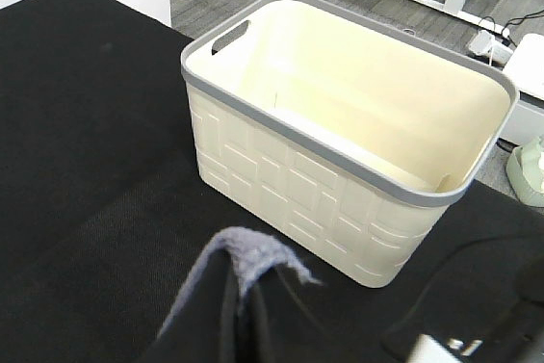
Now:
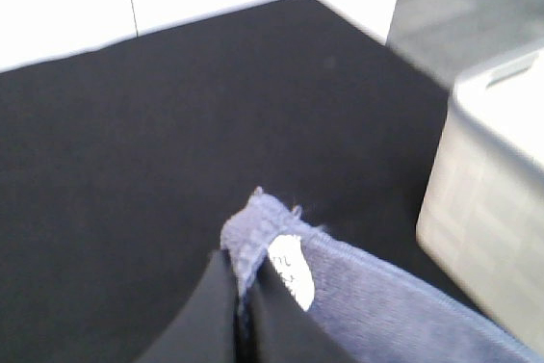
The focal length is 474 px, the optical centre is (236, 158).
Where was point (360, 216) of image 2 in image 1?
[153, 175]
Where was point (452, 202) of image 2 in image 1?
[210, 145]
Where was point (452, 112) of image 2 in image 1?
[186, 76]
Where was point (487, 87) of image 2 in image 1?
[213, 52]
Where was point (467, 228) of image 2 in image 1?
[225, 162]
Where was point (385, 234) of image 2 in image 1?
[175, 184]
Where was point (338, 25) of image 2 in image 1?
[108, 7]
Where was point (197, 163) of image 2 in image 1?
out of view
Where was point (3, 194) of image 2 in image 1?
out of view
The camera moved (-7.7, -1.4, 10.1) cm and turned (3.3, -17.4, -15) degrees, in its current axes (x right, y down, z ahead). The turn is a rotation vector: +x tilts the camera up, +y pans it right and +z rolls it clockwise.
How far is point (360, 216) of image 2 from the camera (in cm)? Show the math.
Same point in image 1: (153, 175)
Lens distortion: small
Without the rotation = (153, 175) rotated by (-3.3, 17.4, 15) degrees = (291, 199)
Shift in x = 291 - 360 = -69 px
Pixels from centre = 291 - 236 = 55 px
Depth = (focal length * move right - pixels from centre * move ahead) / shift = (474 * (-7.7) - 55 * 10.1) / (-69) = (-3649.8 - 555.5) / (-69) = -4205.3 / (-69) = 60.9 cm
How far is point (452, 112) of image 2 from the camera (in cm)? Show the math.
Same point in image 1: (186, 76)
Lens distortion: small
Without the rotation = (186, 76) rotated by (-3.3, 17.4, 15) degrees = (349, 111)
Shift in x = 349 - 452 = -103 px
Pixels from centre = 349 - 236 = 113 px
Depth = (focal length * move right - pixels from centre * move ahead) / shift = (474 * (-7.7) - 113 * 10.1) / (-103) = (-3649.8 - 1141.3) / (-103) = -4791.1 / (-103) = 46.5 cm
